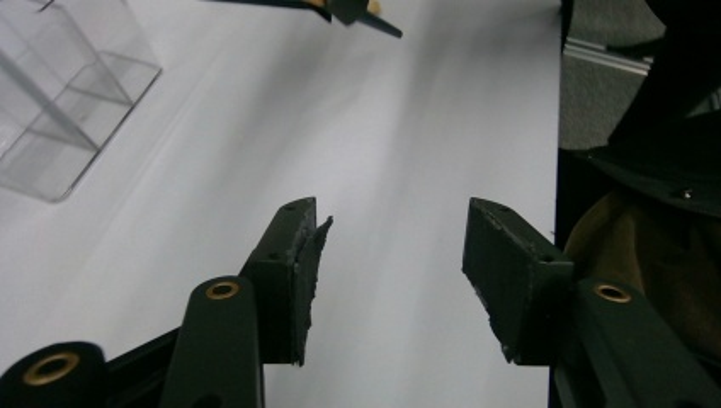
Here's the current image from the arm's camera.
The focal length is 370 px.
Would you say the spot at x=495, y=220 lies more than 0.049 m from where the camera is?
A) Yes
B) No
A
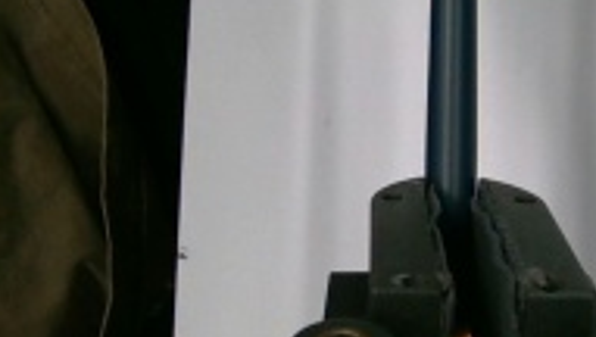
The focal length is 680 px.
Would you say the spot at x=547, y=173 lies more than 0.4 m from where the camera is?
A) No
B) Yes
A
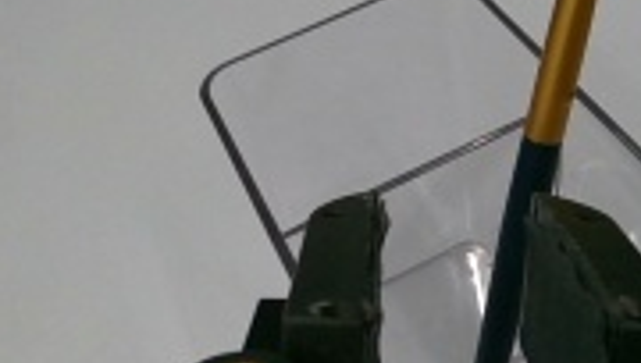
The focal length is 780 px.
Would you say the spot at x=179, y=55 lies more than 0.6 m from where the camera is?
A) No
B) Yes
A
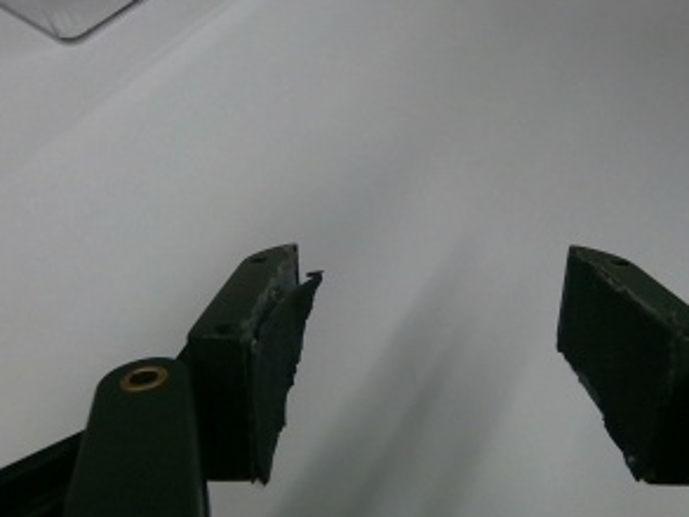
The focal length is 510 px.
Would you say the spot at x=400, y=377 lies more than 0.38 m from where the camera is?
A) Yes
B) No
B
